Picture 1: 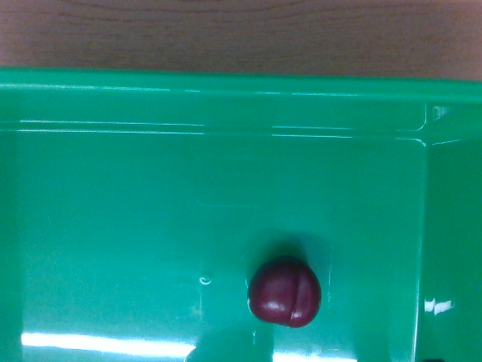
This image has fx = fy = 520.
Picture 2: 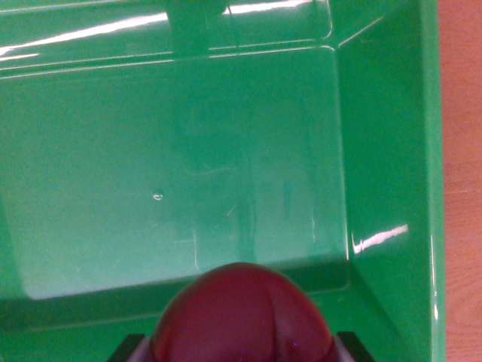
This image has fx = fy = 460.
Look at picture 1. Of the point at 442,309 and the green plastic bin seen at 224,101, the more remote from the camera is the point at 442,309.
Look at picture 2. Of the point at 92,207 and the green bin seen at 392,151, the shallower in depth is the green bin seen at 392,151.
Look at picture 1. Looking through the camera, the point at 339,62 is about 40.0 cm away.
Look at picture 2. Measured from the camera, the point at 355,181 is 40.2 cm away.
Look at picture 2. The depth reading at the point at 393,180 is 34.1 cm.
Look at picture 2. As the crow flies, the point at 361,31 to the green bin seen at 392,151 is 9.6 cm.
